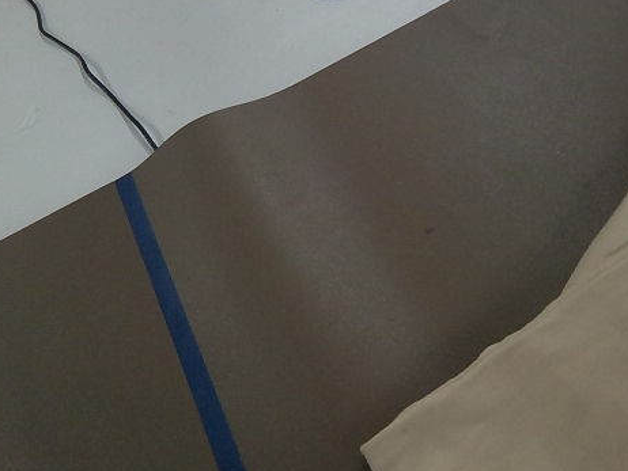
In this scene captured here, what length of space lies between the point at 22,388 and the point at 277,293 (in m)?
0.125

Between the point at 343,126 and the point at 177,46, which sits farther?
the point at 177,46

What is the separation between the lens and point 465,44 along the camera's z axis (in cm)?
32.7

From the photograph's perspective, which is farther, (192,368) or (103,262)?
(103,262)

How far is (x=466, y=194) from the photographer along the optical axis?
0.943ft

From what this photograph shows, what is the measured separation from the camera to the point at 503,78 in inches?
12.28

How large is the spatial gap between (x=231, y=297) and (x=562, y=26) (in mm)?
215

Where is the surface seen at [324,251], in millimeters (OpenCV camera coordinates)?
(5, 7, 291)

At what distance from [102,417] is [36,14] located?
1.522 feet

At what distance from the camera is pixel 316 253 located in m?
0.291

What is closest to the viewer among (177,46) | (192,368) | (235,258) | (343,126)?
(192,368)

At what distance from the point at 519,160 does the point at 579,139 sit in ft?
0.095

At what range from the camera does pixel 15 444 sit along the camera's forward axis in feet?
0.930

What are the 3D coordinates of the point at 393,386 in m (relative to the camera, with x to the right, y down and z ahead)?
(0.032, 0.061, 0.256)

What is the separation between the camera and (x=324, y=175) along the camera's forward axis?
0.310 m

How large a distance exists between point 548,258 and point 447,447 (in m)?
0.089

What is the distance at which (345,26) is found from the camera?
498mm

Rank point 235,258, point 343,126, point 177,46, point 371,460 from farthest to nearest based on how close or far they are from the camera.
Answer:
point 177,46 > point 343,126 > point 235,258 > point 371,460

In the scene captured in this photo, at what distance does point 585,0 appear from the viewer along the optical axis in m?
0.321

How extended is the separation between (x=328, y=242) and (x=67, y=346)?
131 mm

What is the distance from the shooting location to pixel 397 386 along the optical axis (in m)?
0.256

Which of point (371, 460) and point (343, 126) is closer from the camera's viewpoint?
point (371, 460)

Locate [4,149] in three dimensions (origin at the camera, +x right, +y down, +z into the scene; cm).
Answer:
(-25.3, -7.0, 52.2)
